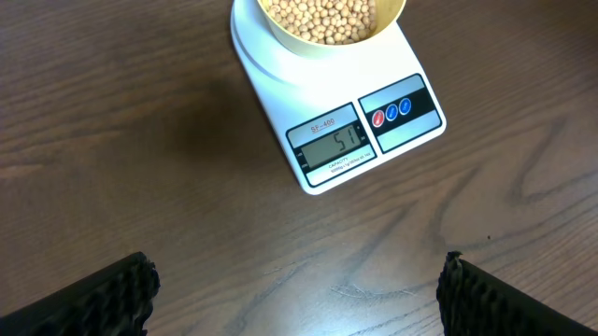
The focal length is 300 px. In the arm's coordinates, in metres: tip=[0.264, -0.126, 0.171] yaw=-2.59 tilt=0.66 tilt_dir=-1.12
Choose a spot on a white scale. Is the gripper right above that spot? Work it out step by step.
White scale: at (353, 113)
Where the gripper would land: (283, 246)
Gap right in the image ≈ 0.059 m
Gap up in the image ≈ 0.117 m
Image right, in the arm's axes = (cos(yaw), sin(yaw)) = (cos(-2.59), sin(-2.59)) = (-0.852, -0.524)
Image up, in the arm's axes = (-sin(yaw), cos(yaw)) = (0.524, -0.852)
Move = gap right × image right + gap up × image up = 0.059 × (-0.852, -0.524) + 0.117 × (0.524, -0.852) = (0.011, -0.131) m
New position = tip + move = (0.264, -0.126) + (0.011, -0.131) = (0.275, -0.257) m
Length of the move = √(0.011² + (-0.131)²) = 0.131 m
Lined up (within 0.02 m)? 0.131 ≥ 0.02, so no
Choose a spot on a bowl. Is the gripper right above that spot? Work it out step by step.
Bowl: at (308, 49)
Where the gripper would land: (283, 246)
Gap right in the image ≈ 0.014 m
Gap up in the image ≈ 0.150 m
Image right, in the arm's axes = (cos(yaw), sin(yaw)) = (cos(-2.59), sin(-2.59)) = (-0.852, -0.524)
Image up, in the arm's axes = (-sin(yaw), cos(yaw)) = (0.524, -0.852)
Move = gap right × image right + gap up × image up = 0.014 × (-0.852, -0.524) + 0.150 × (0.524, -0.852) = (0.067, -0.135) m
New position = tip + move = (0.264, -0.126) + (0.067, -0.135) = (0.331, -0.261) m
Length of the move = √(0.067² + (-0.135)²) = 0.151 m
Lined up (within 0.02 m)? 0.151 ≥ 0.02, so no
